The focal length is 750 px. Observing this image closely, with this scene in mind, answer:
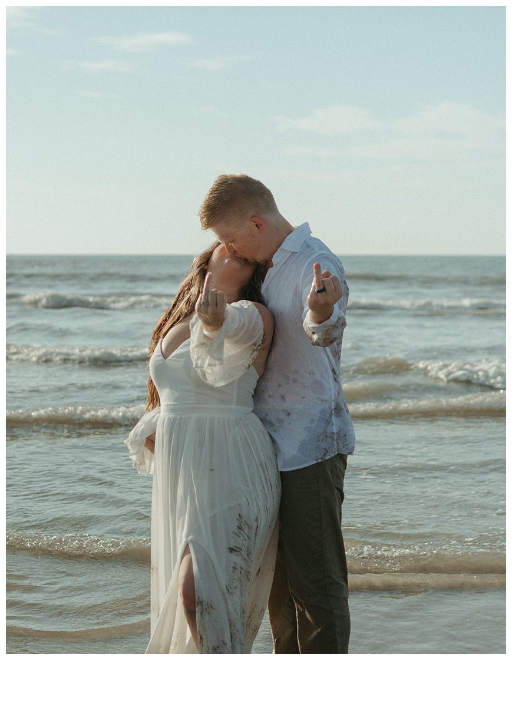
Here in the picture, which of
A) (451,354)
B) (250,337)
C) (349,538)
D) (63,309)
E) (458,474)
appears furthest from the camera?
(63,309)

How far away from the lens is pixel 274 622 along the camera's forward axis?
295 centimetres

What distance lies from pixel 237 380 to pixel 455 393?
7671 mm

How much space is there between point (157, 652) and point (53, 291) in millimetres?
19771

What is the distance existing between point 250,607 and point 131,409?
5.57 meters

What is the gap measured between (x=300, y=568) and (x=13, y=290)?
67.8 feet

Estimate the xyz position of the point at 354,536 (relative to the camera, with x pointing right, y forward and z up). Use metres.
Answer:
(0.62, 4.71, -1.14)

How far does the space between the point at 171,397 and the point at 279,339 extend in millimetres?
421

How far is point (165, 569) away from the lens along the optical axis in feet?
8.29

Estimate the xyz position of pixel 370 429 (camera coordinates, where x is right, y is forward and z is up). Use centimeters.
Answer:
(113, 744, -75)

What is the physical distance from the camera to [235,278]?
8.76 feet

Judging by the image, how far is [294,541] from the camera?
2.62m

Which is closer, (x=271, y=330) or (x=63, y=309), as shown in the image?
(x=271, y=330)

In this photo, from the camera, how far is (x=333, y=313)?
2.21 meters

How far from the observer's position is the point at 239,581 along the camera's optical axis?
8.13ft

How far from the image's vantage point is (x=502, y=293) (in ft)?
80.9

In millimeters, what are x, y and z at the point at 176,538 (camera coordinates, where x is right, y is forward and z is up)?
(-263, 2496, -612)

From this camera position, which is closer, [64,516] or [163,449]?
[163,449]

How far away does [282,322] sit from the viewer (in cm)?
257

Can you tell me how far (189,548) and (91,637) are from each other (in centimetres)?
148

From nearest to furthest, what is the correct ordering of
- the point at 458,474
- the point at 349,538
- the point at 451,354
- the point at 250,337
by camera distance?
1. the point at 250,337
2. the point at 349,538
3. the point at 458,474
4. the point at 451,354

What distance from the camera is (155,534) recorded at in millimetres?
2596
